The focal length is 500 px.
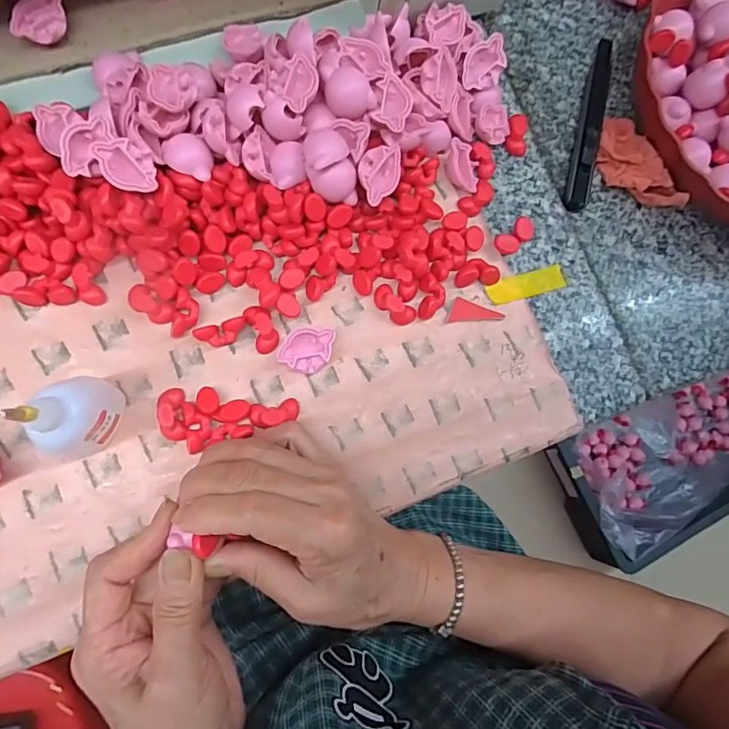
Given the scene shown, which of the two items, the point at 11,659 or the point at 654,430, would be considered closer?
the point at 11,659

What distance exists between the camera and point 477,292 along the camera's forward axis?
0.347 meters

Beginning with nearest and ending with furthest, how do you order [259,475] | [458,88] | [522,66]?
1. [259,475]
2. [458,88]
3. [522,66]

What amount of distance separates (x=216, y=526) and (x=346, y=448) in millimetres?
105

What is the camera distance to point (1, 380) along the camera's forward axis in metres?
0.299

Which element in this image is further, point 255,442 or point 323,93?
point 323,93

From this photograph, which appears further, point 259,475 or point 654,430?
point 654,430

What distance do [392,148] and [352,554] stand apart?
0.241m

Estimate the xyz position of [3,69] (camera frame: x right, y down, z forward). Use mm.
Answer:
(-232, -190, 320)

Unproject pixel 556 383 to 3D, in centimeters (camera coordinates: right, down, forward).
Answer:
(13.3, 1.3, 34.6)

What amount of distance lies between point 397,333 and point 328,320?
0.047 meters

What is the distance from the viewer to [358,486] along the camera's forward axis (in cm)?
31.8

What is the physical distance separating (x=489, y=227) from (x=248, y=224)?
0.171 metres

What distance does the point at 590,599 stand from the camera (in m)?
0.302

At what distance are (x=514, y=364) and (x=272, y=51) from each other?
254 mm

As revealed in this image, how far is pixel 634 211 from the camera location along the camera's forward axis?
0.390 metres

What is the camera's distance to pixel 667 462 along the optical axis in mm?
1124

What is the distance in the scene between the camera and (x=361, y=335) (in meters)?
0.331

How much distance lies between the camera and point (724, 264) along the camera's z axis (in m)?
0.392

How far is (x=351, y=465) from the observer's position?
1.045 feet

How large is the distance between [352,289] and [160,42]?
0.211 m

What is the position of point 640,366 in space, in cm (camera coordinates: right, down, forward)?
(20.4, 0.1, 36.7)

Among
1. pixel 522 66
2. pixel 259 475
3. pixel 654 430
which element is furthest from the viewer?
pixel 654 430
